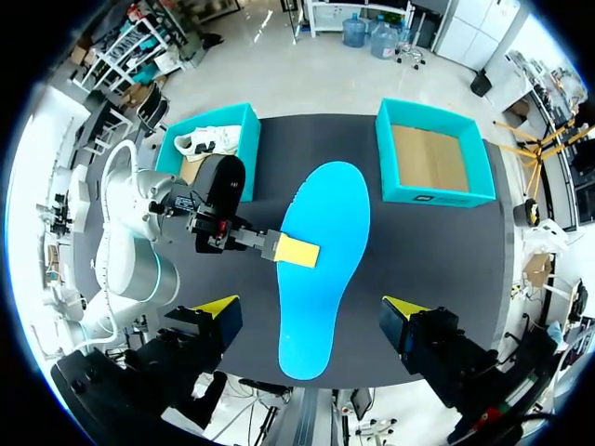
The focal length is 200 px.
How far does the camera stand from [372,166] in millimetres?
582

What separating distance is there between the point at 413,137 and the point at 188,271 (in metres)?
0.95

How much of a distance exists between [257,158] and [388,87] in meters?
1.71

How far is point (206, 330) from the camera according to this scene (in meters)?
0.07

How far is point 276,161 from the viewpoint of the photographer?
61.3 centimetres

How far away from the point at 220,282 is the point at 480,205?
983mm

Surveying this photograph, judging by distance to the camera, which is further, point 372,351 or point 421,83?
point 421,83

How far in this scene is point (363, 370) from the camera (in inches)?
20.47

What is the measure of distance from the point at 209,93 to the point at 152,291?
2390 mm

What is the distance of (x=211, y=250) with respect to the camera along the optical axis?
18.9 centimetres

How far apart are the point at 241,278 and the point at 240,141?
41.8cm

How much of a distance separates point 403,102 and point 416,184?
26.8 cm

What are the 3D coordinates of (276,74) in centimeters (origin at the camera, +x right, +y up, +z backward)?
(-37.8, 162.8, -157.0)

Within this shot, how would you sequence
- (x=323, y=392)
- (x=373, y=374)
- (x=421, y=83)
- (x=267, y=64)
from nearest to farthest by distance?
1. (x=373, y=374)
2. (x=323, y=392)
3. (x=421, y=83)
4. (x=267, y=64)

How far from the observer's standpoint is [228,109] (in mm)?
509

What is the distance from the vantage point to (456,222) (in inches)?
21.23

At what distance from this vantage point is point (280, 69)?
5.174 feet

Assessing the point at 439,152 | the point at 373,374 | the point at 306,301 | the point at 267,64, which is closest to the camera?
the point at 306,301

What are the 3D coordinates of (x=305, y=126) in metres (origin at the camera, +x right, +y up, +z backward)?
(-0.024, 0.356, -0.618)

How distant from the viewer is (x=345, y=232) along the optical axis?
0.632ft

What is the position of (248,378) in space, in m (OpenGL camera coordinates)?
(-0.241, -0.570, -0.550)

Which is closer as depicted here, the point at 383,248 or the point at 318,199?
the point at 318,199

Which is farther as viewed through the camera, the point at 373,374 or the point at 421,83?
the point at 421,83
